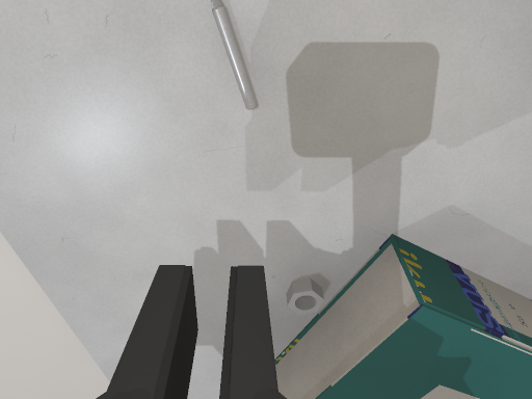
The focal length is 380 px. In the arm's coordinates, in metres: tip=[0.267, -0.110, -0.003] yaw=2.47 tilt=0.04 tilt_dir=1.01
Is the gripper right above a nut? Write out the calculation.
Nut: pixel (304, 301)
Spot straight below the gripper: (224, 206)
Error right in the picture ≈ 0.032 m
Error up in the picture ≈ -0.046 m
Picture right, in the arm's axes = (cos(yaw), sin(yaw)) = (cos(2.47), sin(2.47)) = (-0.783, 0.622)
Picture up, in the arm's axes = (-sin(yaw), cos(yaw)) = (-0.622, -0.783)
Move = error right × picture right + error up × picture up = 0.032 × (-0.783, 0.622) + (-0.046) × (-0.622, -0.783) = (0.004, 0.056) m
Goal = tip + move = (0.267, -0.110) + (0.004, 0.056) = (0.271, -0.054) m
Length of the move = √(0.004² + 0.056²) = 0.056 m
Lined up (within 0.02 m)? 0.056 ≥ 0.02, so no
